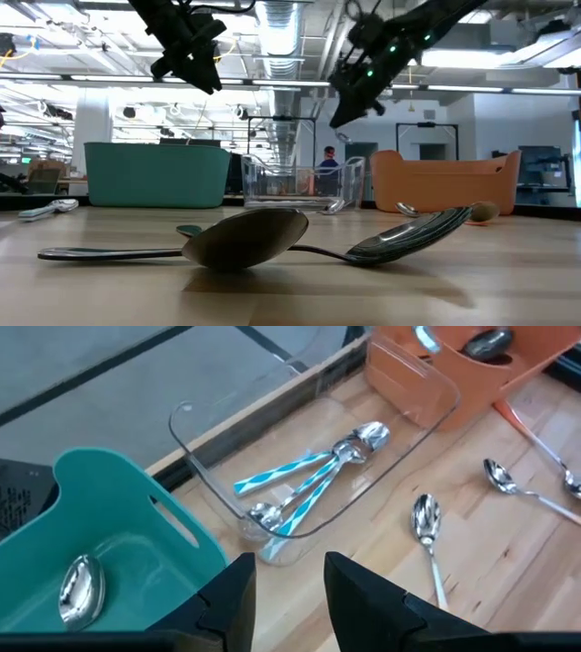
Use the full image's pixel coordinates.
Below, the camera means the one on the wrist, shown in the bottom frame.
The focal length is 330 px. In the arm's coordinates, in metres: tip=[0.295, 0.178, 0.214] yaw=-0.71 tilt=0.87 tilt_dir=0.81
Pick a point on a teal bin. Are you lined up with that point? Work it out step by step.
Teal bin: pixel (87, 529)
Spot straight below the gripper: (258, 650)
Gap right in the image ≈ -0.165 m
Gap up in the image ≈ 0.101 m
Image right, in the arm's axes = (cos(yaw), sin(yaw)) = (cos(-0.71), sin(-0.71)) = (0.758, -0.652)
Image up, in the arm's axes = (-sin(yaw), cos(yaw)) = (0.652, 0.758)
Move = gap right × image right + gap up × image up = -0.165 × (0.758, -0.652) + 0.101 × (0.652, 0.758) = (-0.059, 0.184) m
New position = tip + move = (0.295, 0.178) + (-0.059, 0.184) = (0.236, 0.362) m
Length of the move = √((-0.059)² + 0.184²) = 0.193 m
Lined up (within 0.02 m)? 0.193 ≥ 0.02, so no
